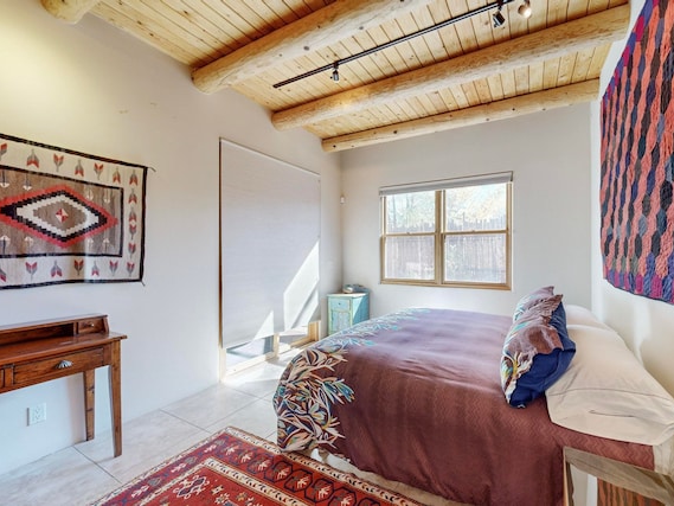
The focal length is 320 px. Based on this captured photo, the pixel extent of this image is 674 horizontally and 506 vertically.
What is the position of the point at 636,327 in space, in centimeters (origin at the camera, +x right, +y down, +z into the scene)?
(157, 39, 180)

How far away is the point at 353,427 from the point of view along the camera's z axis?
168cm

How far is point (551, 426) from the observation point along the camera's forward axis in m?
1.31

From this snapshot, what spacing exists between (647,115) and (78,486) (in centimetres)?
332

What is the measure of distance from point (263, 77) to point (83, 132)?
161cm

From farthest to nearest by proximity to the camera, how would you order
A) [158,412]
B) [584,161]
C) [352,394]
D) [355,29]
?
[584,161] > [158,412] > [355,29] > [352,394]

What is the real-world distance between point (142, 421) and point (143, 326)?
27.6 inches

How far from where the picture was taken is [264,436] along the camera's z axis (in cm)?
220

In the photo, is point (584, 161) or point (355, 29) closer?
point (355, 29)

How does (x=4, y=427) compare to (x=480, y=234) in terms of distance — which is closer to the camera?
(x=4, y=427)

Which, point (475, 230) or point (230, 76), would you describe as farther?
point (475, 230)

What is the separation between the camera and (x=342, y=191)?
5.00 m

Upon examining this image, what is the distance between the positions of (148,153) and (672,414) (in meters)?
3.25

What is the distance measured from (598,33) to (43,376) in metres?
3.96

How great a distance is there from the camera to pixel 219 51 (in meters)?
2.64

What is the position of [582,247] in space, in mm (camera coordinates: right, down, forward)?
(2578, -66, 3571)

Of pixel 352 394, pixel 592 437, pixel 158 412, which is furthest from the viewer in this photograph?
pixel 158 412

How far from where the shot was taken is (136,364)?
241 centimetres

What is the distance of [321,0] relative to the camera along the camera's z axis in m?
2.13

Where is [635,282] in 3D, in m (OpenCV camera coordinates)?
(1.42, 0.14, 1.62)

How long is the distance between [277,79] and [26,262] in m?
2.48

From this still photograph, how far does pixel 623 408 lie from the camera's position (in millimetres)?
1238

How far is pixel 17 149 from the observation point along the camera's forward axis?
1.82 meters
